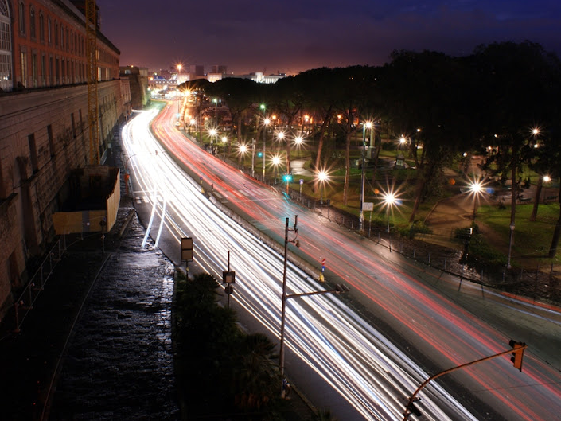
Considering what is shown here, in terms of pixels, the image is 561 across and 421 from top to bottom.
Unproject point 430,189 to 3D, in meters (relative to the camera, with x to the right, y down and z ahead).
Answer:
(13.72, -1.90, 43.40)

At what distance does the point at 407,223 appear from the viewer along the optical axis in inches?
1492

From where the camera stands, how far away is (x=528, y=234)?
1384 inches

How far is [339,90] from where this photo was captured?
44.0m

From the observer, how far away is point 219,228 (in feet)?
113

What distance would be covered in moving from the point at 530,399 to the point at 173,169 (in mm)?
47663

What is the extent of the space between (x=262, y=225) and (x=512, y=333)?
63.2ft

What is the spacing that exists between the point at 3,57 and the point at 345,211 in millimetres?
27955

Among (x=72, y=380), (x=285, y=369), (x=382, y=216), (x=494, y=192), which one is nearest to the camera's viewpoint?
(x=72, y=380)

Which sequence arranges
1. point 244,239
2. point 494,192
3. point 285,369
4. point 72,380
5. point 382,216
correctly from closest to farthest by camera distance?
point 72,380
point 285,369
point 244,239
point 382,216
point 494,192

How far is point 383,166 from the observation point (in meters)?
61.5

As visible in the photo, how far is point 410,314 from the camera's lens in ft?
72.3

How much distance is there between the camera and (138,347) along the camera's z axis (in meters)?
16.9

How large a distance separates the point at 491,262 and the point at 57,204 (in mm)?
28764

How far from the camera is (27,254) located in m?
23.2

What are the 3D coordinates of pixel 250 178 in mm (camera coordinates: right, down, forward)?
(-3531, -3705, 54324)

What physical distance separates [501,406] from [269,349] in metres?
8.18

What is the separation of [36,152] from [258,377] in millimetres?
20229

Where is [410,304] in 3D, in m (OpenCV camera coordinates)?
(6.37, 4.62, 23.20)

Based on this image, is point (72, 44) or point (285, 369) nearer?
point (285, 369)

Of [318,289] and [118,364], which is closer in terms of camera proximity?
[118,364]

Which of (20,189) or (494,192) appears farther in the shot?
(494,192)

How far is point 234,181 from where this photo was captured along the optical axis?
2059 inches
